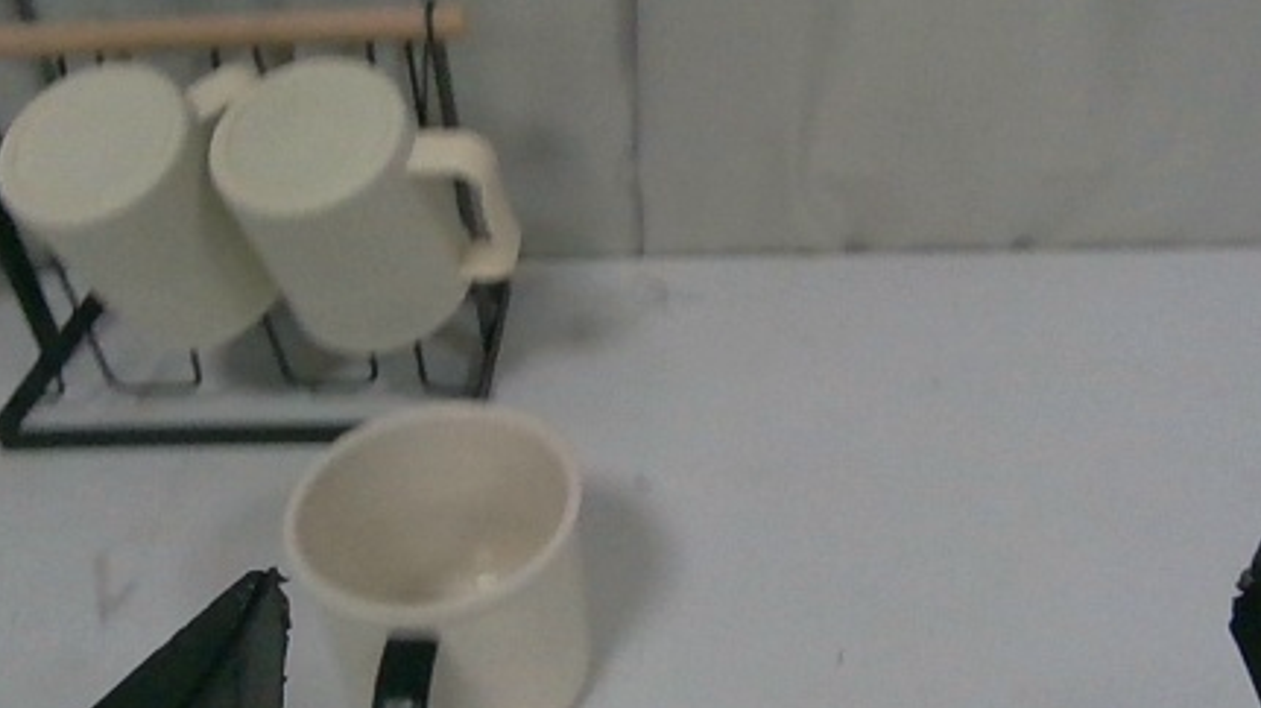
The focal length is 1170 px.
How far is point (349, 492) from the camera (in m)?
0.403
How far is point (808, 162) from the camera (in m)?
0.589
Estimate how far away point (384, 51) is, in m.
0.497
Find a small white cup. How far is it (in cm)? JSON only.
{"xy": [428, 536], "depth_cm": 43.9}
